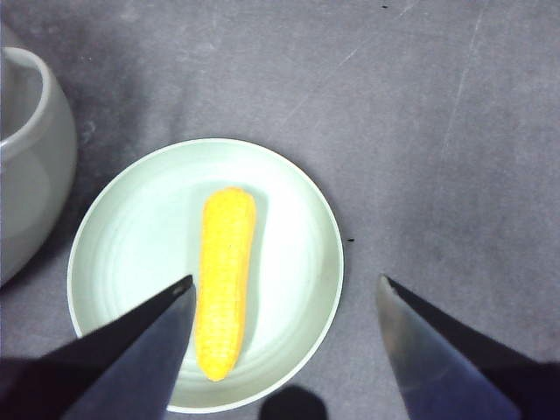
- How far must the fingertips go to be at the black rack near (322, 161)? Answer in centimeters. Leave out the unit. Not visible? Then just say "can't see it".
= can't see it
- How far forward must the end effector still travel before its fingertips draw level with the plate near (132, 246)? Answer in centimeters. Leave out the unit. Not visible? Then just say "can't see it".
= 16.7
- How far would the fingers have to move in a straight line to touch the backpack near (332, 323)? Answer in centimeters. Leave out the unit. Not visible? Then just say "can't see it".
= can't see it
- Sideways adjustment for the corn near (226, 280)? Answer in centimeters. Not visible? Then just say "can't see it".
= 4.2 left
